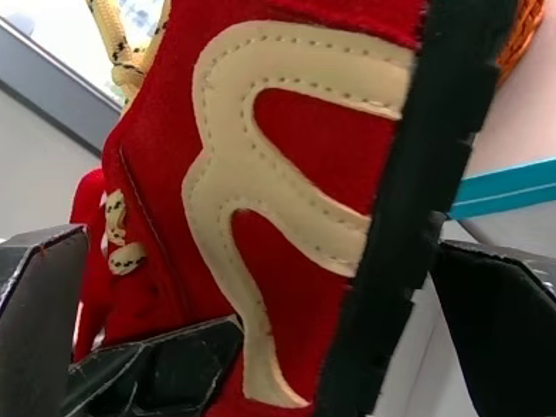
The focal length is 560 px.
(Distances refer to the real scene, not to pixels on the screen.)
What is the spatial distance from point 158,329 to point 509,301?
2.79 inches

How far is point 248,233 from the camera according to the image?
0.331 ft

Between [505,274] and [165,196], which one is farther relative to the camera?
[165,196]

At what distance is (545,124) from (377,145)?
0.319 meters

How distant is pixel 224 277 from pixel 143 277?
0.95 inches

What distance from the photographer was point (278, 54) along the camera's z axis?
0.088 m

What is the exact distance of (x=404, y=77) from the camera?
0.080m

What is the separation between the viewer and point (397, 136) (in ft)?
0.268

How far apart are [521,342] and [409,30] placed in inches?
1.76

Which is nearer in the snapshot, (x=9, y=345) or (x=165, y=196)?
(x=9, y=345)

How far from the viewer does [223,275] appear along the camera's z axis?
0.107 metres

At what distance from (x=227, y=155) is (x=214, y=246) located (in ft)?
0.061

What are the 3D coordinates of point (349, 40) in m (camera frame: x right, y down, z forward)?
(0.010, -0.024, 0.082)

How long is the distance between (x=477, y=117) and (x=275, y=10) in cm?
3.3

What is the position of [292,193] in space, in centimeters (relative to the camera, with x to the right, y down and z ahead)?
(0.2, -0.2, 9.2)

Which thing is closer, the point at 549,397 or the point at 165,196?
the point at 549,397

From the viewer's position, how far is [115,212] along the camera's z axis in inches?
4.87

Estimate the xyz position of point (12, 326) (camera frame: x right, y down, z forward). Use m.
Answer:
(-0.032, 0.014, 0.064)

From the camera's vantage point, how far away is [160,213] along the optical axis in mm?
116

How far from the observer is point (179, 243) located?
0.377ft

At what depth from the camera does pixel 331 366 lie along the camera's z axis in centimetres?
9.5
